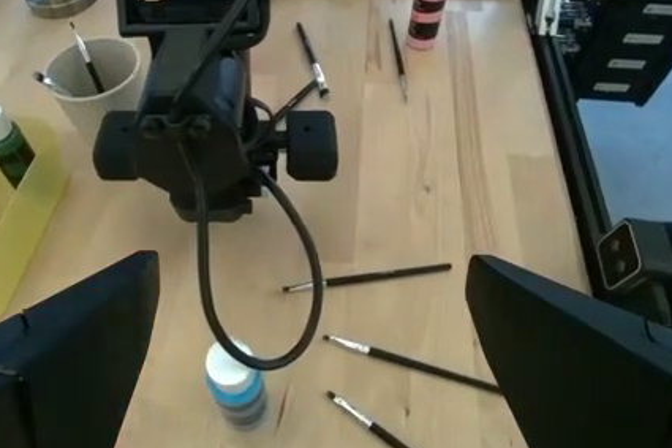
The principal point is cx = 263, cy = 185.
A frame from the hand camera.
Along the camera's axes (x forward, y right, z down), how many millimetres is the blue-capped bottle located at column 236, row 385 from the gripper's fingertips in x, in y, and in z? Make each value positive if it lies on that axis's positive side of the fingertips. -> (174, -26, 92)
